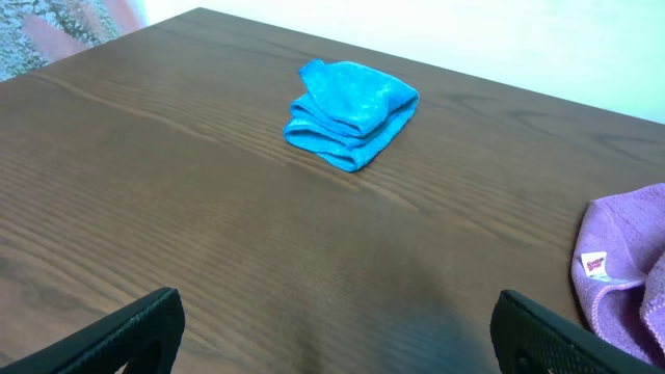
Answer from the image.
(1) Distance, please: fingertips to the tag at 594,259. Give it in cm. Digits only.
Solution: 29.6
(2) camera to the lilac cloth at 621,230 distance pls
Give it in cm. Digits only.
Solution: 32.2
(3) Left/right offset of the lilac cloth with respect to the end effector? Give it in cm. Digits only. Positive means right.
Solution: 27.7
